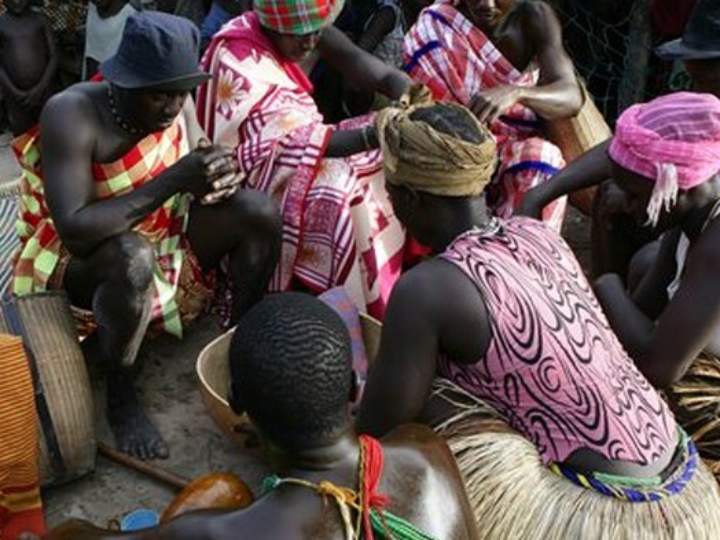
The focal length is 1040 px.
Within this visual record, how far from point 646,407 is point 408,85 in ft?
6.38

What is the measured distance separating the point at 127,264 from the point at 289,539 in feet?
5.80

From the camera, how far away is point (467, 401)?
2.81 m

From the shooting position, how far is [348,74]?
172 inches

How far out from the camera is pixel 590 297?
2654 mm

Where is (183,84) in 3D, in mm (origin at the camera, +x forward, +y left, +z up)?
(3271, 562, 590)

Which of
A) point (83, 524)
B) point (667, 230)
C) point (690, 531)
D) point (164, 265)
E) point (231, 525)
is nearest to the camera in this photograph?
point (231, 525)

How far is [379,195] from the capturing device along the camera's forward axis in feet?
13.0

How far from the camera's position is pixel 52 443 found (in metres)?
3.19

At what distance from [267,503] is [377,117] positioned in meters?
1.74

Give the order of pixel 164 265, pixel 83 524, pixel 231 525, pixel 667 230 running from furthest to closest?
pixel 164 265
pixel 667 230
pixel 83 524
pixel 231 525

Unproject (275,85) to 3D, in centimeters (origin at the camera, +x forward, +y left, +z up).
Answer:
(405, 33, 72)

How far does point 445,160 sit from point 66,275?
159cm

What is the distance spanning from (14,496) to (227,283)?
1208 mm

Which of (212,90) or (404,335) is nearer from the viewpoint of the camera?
(404,335)

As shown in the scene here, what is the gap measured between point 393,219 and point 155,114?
1.05m

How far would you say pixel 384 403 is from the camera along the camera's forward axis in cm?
257

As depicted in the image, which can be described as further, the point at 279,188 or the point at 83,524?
the point at 279,188

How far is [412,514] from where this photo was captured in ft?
6.37

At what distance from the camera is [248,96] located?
4.02 meters

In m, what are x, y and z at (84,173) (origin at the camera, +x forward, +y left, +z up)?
(3.36, 0.91, 0.32)

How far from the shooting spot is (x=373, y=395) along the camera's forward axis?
2.59 m

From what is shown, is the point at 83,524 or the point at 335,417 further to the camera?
the point at 83,524
